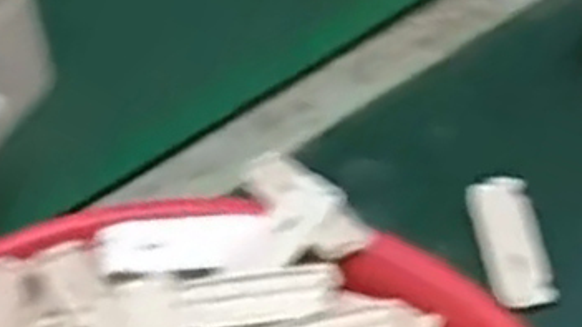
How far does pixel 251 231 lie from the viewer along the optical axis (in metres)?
0.458

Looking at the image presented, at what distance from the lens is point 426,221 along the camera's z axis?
1.618 ft

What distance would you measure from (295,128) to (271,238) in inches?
3.62

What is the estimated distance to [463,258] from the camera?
1.581 feet

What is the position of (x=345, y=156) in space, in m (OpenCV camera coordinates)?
(0.023, -0.003, 0.516)

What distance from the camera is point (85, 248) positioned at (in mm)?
463

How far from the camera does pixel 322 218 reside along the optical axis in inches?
17.96

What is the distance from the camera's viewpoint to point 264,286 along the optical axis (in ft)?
1.458

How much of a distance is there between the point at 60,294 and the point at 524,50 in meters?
0.242

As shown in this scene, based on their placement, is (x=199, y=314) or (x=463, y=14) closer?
(x=199, y=314)

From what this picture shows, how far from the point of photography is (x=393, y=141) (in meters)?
0.524

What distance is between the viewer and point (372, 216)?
493 mm

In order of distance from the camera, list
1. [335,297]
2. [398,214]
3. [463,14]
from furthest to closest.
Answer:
1. [463,14]
2. [398,214]
3. [335,297]

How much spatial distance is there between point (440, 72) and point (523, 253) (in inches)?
4.41

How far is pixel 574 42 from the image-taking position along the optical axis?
556 millimetres

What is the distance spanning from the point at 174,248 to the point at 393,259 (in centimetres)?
8.3

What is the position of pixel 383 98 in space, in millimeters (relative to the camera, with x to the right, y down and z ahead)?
(42, -29, 544)

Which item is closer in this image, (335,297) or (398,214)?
(335,297)

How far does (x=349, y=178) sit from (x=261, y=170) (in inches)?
1.89

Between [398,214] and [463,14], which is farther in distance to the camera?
[463,14]

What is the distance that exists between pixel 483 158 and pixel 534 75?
0.056 m

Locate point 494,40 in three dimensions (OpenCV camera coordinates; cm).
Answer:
(9.5, -5.7, 56.5)

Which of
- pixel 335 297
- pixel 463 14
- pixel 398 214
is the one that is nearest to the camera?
pixel 335 297
